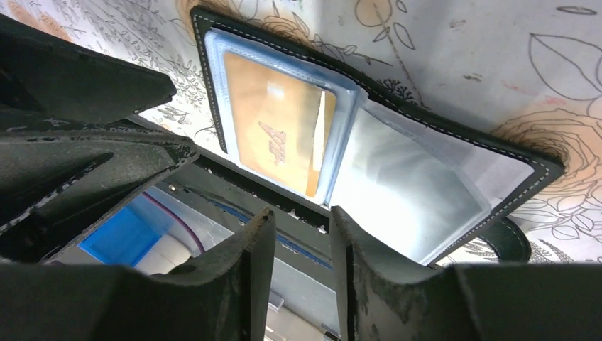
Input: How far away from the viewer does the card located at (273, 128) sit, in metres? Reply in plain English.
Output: Relative to the camera, the card located at (273, 128) sits at a depth of 0.157 m.
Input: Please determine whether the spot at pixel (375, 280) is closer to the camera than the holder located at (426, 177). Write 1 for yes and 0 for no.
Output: 1
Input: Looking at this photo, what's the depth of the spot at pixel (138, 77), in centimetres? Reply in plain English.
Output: The spot at pixel (138, 77) appears at a camera distance of 16.1 cm.
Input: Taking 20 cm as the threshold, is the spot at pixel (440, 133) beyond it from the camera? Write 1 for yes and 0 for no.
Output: 0
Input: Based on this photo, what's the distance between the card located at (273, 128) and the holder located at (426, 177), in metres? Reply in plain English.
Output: In the real scene, the card located at (273, 128) and the holder located at (426, 177) are separated by 0.077 m, point to point.
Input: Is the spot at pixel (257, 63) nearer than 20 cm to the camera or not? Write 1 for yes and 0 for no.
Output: 1
